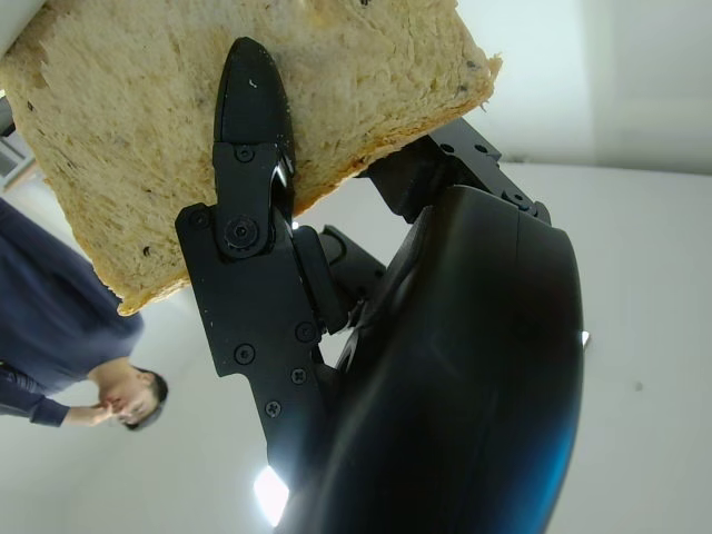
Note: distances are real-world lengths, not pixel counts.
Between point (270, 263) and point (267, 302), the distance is 0.9 centimeters.
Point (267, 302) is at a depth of 7.7 centimeters.
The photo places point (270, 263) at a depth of 7.8 centimeters.
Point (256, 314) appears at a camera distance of 7.7 centimeters.
